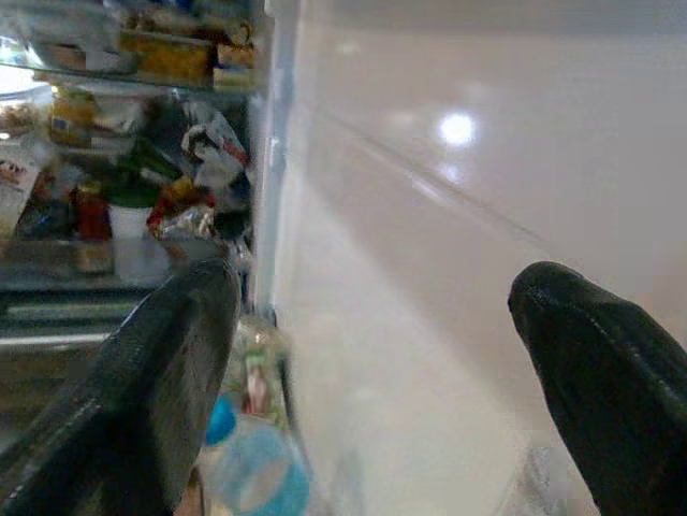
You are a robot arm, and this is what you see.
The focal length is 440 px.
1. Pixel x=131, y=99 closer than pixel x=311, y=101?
No
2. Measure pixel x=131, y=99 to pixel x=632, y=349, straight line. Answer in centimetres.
90.4 centimeters
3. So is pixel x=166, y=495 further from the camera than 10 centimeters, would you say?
No
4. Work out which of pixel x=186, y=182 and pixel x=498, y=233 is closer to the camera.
Pixel x=498, y=233
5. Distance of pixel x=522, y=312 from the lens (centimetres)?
9.6 centimeters
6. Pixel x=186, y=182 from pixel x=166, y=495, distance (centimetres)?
76.9 centimeters
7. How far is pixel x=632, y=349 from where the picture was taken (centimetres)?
6.5 centimeters
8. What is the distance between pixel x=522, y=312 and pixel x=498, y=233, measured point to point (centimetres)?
10.3 centimeters
